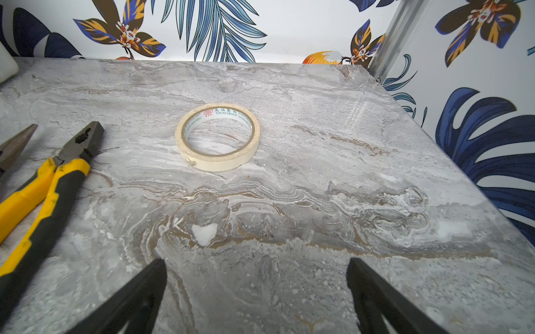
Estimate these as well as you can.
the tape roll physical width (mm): 93
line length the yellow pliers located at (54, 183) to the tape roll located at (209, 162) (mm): 131
